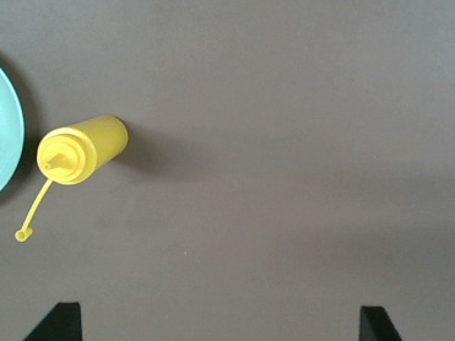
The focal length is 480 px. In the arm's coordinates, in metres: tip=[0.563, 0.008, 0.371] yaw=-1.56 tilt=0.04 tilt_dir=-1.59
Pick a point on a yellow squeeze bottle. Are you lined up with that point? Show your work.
Yellow squeeze bottle: pixel (71, 152)
Going straight down, the gripper lands at: (229, 157)
Gap right in the image ≈ -0.126 m
Gap up in the image ≈ 0.028 m
Image right, in the arm's axes = (cos(yaw), sin(yaw)) = (cos(-1.56), sin(-1.56)) = (0.011, -1.000)
Image up, in the arm's axes = (-sin(yaw), cos(yaw)) = (1.000, 0.011)
Move = gap right × image right + gap up × image up = -0.126 × (0.011, -1.000) + 0.028 × (1.000, 0.011) = (0.027, 0.126) m
New position = tip + move = (0.563, 0.008) + (0.027, 0.126) = (0.590, 0.134) m
Length of the move = √(0.027² + 0.126²) = 0.129 m
Lined up (within 0.02 m)? 0.129 ≥ 0.02, so no
